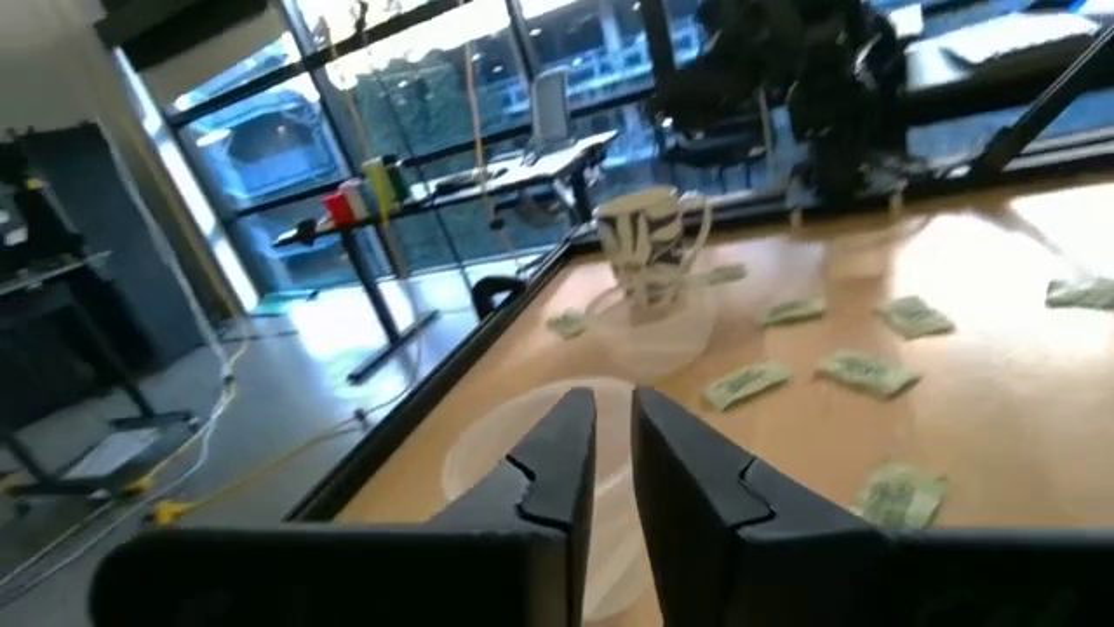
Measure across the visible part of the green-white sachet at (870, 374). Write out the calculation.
True size ≈ 5.8 cm
Endpoints: (826, 360), (908, 387)
Size in the image = √((908 - 826)² + (387 - 360)²) = 86 px
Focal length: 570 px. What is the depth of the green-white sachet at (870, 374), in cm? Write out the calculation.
Distance = focal length × true size / size in the image = 570 × 5.8 / 86 = 38.4 cm
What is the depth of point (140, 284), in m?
3.670
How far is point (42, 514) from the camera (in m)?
2.544
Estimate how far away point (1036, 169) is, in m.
0.583
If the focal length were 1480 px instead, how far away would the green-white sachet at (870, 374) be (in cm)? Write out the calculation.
Distance = focal length × true size / size in the image = 1480 × 5.8 / 86 = 99.8 cm
